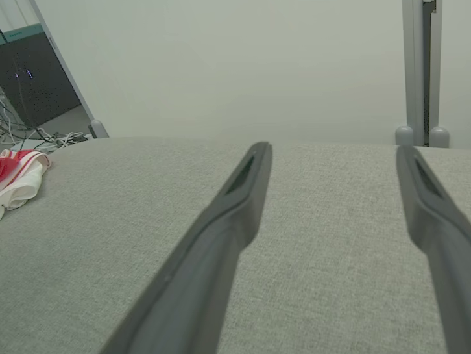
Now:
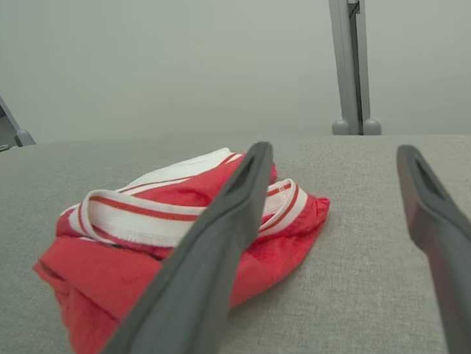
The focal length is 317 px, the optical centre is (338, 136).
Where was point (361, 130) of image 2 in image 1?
[426, 138]
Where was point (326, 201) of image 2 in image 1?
hidden
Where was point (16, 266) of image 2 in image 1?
[89, 270]
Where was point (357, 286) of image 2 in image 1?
hidden
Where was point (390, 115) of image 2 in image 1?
[459, 123]
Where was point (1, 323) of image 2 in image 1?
[72, 335]
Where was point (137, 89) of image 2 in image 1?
[202, 87]
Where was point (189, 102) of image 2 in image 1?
[251, 102]
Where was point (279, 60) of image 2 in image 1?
[344, 61]
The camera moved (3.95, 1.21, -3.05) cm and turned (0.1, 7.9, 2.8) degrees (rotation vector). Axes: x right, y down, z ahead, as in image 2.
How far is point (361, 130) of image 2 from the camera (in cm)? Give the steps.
Match in image 1: (426, 138)
Lens distortion: small
Corrected for the turn = (426, 138) rotated by (-0.1, -7.9, -2.8) degrees = (380, 135)
Shift in x = 380 - 361 = 19 px
Pixels from centre = 380 - 338 = 42 px
Depth = (focal length * move right - pixels from centre * move ahead) / shift = (317 * 3.95 - 42 * (-3.05)) / 19 = (1252.15 - (-128.1)) / 19 = 1380.25 / 19 = 72.6 cm
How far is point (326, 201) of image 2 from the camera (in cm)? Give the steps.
Match in image 1: hidden, so can't triangulate
Depth ~ 25.8 cm
